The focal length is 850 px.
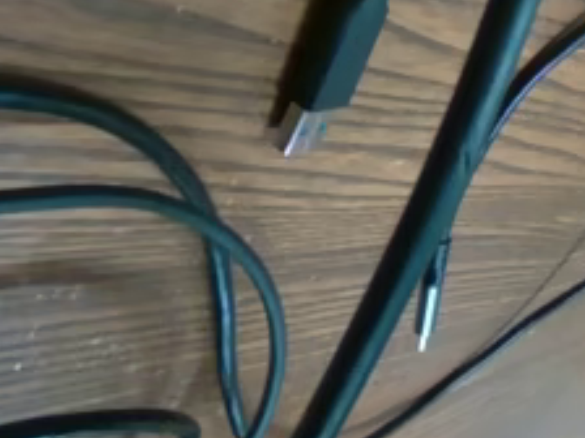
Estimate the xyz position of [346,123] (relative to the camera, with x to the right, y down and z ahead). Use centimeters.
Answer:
(1.3, -2.3, 20.8)

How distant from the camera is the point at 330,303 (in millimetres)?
259

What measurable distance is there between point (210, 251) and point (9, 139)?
0.061 metres

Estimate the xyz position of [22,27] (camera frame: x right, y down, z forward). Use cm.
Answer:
(-4.0, -2.9, 14.6)

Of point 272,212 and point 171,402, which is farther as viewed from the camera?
point 171,402

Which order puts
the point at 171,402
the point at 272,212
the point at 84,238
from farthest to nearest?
the point at 171,402, the point at 272,212, the point at 84,238

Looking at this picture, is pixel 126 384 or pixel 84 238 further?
pixel 126 384

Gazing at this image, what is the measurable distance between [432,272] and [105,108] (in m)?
0.139

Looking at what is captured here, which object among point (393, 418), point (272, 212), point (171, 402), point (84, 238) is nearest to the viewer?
point (84, 238)

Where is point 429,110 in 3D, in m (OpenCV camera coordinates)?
(0.037, -0.029, 0.226)

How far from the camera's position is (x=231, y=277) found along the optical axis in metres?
0.217

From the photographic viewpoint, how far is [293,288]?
0.793 ft

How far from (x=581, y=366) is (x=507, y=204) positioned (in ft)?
0.841

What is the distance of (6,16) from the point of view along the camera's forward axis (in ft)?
0.469

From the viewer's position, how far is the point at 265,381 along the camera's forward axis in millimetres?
266

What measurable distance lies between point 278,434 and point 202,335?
0.079 meters

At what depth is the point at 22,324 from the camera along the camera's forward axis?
0.188m

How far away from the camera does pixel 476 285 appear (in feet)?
1.050

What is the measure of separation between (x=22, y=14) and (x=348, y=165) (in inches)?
3.74

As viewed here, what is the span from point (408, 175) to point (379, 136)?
0.99 inches

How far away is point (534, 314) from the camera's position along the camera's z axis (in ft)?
1.258

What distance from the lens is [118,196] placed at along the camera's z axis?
17.6 centimetres
